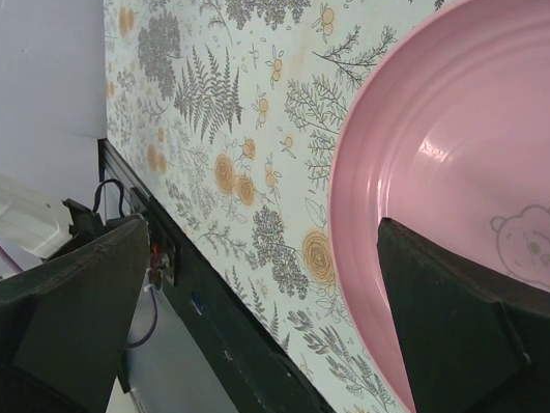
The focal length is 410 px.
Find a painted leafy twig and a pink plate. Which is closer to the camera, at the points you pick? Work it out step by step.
Painted leafy twig: pixel (207, 93), depth ≈ 41.0 cm
Pink plate: pixel (467, 142), depth ≈ 17.8 cm
Comparison: 17.8 < 41.0
Answer: pink plate
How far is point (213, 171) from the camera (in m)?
0.419
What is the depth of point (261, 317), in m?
0.375
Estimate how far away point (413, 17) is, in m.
0.207
